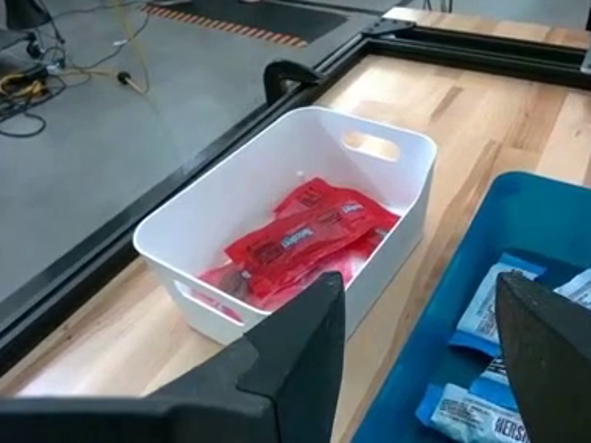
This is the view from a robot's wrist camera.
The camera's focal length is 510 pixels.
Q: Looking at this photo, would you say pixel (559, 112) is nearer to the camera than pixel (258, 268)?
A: no
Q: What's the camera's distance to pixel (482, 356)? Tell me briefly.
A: Its depth is about 31.2cm.
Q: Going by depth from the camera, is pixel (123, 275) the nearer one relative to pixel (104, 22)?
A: yes
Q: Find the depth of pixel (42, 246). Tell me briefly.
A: Depth: 187.9cm.
